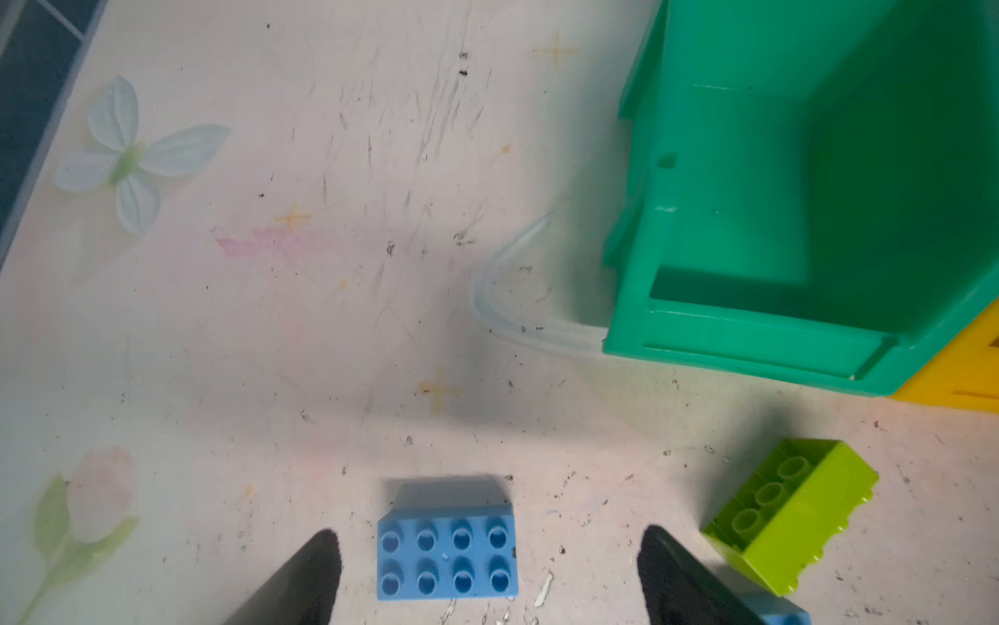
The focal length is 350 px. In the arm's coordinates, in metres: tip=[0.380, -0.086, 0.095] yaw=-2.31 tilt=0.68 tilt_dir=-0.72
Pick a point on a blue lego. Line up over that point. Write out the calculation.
Blue lego: at (445, 550)
Going straight down, the gripper lands at: (486, 486)
Offset right in the image ≈ -0.018 m
Offset up in the image ≈ -0.023 m
Image right, in the arm's axes = (cos(yaw), sin(yaw)) = (cos(-2.31), sin(-2.31)) = (-0.674, -0.739)
Image up, in the arm's axes = (-sin(yaw), cos(yaw)) = (0.739, -0.674)
Move = offset right * image right + offset up * image up = -0.018 * (-0.674, -0.739) + (-0.023) * (0.739, -0.674) = (-0.005, 0.029) m
Target = tip + move = (0.380, -0.086) + (-0.005, 0.029) = (0.375, -0.057) m
Length of the move = sqrt((-0.005)^2 + 0.029^2) = 0.029 m
Lined up to begin with (within 0.02 m)? 0.029 >= 0.02, so no
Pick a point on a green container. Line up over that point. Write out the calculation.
Green container: at (803, 248)
Going straight down, the gripper lands at: (486, 486)
Offset right in the image ≈ 0.173 m
Offset up in the image ≈ 0.116 m
Image right, in the arm's axes = (cos(yaw), sin(yaw)) = (cos(-2.31), sin(-2.31)) = (-0.674, -0.739)
Image up, in the arm's axes = (-sin(yaw), cos(yaw)) = (0.739, -0.674)
Move = offset right * image right + offset up * image up = 0.173 * (-0.674, -0.739) + 0.116 * (0.739, -0.674) = (-0.031, -0.206) m
Target = tip + move = (0.380, -0.086) + (-0.031, -0.206) = (0.349, -0.292) m
Length of the move = sqrt((-0.031)^2 + (-0.206)^2) = 0.208 m
Lined up to begin with (within 0.02 m)? 0.208 >= 0.02, so no
